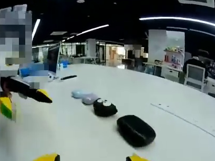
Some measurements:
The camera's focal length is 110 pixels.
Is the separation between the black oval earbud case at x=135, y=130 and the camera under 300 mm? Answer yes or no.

Yes.

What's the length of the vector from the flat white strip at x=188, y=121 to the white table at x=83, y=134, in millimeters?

About 310 mm, straight-line.

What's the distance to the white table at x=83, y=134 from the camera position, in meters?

About 0.205 m from the camera.

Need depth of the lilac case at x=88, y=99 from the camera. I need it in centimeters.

It's about 34.1 cm away.

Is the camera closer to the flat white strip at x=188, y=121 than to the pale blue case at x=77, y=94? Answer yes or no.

Yes.

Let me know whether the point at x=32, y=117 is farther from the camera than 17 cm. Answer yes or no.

Yes.

